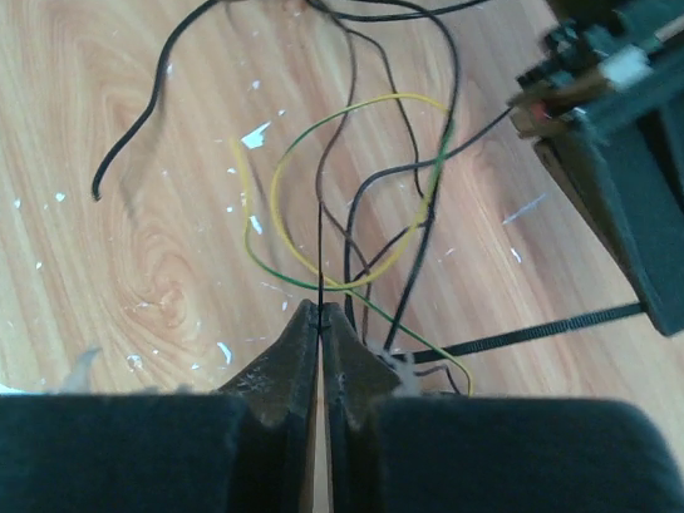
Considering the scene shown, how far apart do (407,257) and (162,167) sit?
12.4cm

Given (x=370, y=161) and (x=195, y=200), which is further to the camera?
(x=370, y=161)

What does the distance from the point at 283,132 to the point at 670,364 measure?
286 mm

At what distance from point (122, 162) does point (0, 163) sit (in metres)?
0.04

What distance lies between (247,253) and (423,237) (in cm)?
9.4

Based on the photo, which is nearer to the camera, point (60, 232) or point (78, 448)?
point (78, 448)

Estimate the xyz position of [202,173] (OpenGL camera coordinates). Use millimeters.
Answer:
(-61, 36, -211)

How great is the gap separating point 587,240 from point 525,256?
57 mm

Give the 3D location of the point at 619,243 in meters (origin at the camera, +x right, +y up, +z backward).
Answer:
(0.088, 0.004, -0.157)

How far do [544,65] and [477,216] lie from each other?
0.411 ft

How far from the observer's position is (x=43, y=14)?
195 millimetres

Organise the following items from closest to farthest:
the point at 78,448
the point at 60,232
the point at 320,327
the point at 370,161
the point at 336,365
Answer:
1. the point at 78,448
2. the point at 336,365
3. the point at 320,327
4. the point at 60,232
5. the point at 370,161

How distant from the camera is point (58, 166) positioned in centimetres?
18.6

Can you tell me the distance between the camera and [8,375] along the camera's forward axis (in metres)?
0.16

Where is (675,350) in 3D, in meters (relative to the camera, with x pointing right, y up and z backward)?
(0.218, -0.061, -0.324)

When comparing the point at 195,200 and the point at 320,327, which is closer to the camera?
the point at 320,327

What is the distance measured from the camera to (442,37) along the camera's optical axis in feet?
0.97

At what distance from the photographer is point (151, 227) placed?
19.6cm

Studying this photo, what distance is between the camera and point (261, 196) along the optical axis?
22.1 centimetres

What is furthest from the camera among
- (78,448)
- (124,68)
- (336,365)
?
(124,68)

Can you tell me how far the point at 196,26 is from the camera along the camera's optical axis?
0.23 meters

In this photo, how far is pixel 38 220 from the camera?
0.18 meters

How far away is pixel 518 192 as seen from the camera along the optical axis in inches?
11.54
